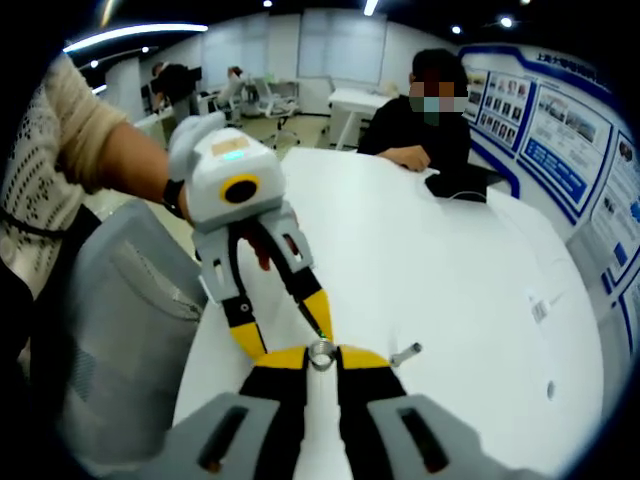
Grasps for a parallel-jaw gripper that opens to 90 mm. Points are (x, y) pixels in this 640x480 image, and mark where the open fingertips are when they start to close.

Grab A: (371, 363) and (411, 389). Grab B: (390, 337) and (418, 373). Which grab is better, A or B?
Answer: B

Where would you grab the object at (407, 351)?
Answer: [[397, 343], [411, 368]]

